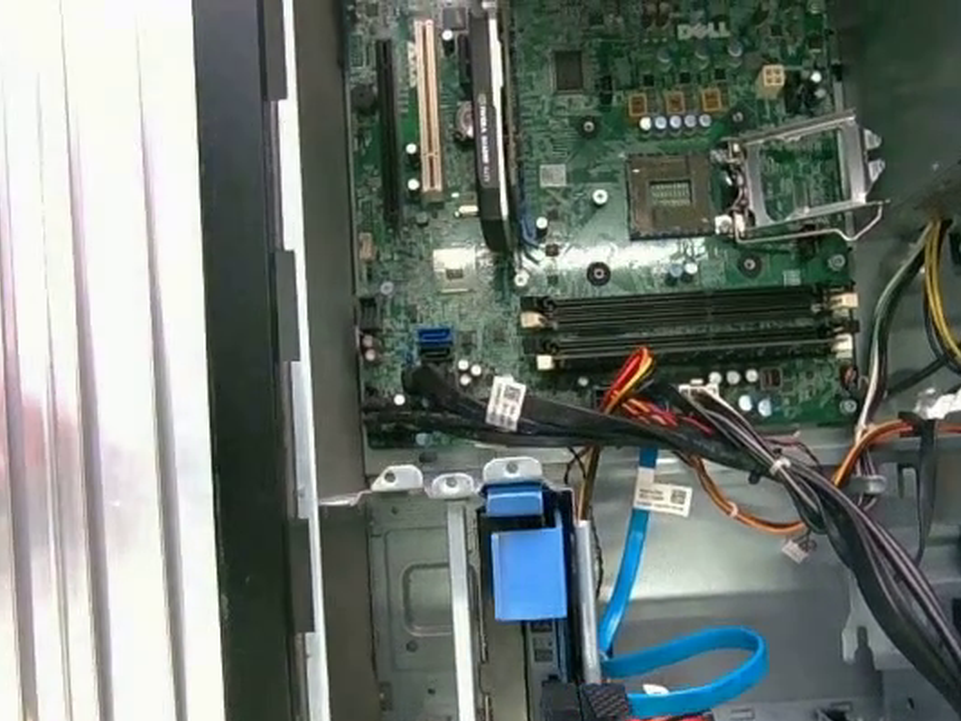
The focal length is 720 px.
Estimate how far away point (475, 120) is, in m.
0.290
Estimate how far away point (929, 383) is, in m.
0.360
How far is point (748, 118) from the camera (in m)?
0.357
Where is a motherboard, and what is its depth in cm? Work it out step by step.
Position in the image: (551, 185)
Edges: (356, 213), (817, 213)
Span in the image = 817 - 356 = 461 px
Physical span ≈ 22.4 cm
Distance from the camera = focal length · physical span / span in the image = 720 · 22.4 / 461 = 35.0 cm
